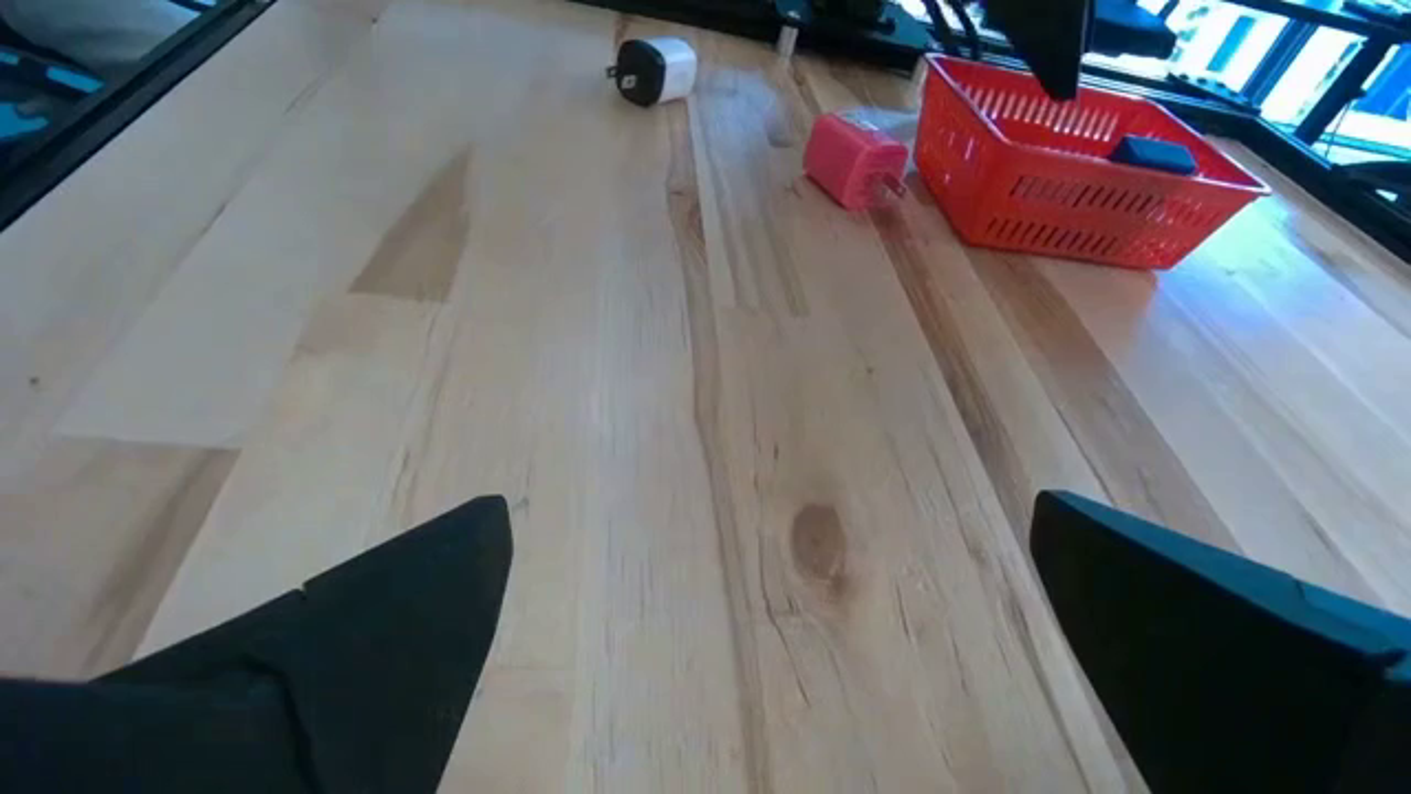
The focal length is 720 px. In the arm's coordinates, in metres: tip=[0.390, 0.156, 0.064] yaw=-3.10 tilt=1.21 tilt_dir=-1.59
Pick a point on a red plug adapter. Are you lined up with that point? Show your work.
Red plug adapter: pixel (854, 155)
Going straight down, the gripper lands at: (719, 732)
Gap right in the image ≈ 0.059 m
Gap up in the image ≈ 0.263 m
Image right, in the arm's axes = (cos(yaw), sin(yaw)) = (cos(-3.10), sin(-3.10)) = (-0.999, -0.042)
Image up, in the arm's axes = (-sin(yaw), cos(yaw)) = (0.042, -0.999)
Move = gap right × image right + gap up × image up = 0.059 × (-0.999, -0.042) + 0.263 × (0.042, -0.999) = (-0.048, -0.265) m
Target = tip + move = (0.390, 0.156) + (-0.048, -0.265) = (0.342, -0.109) m
Distance to move = √((-0.048)² + (-0.265)²) = 0.269 m
Lined up (within 0.02 m)? 0.269 ≥ 0.02, so no
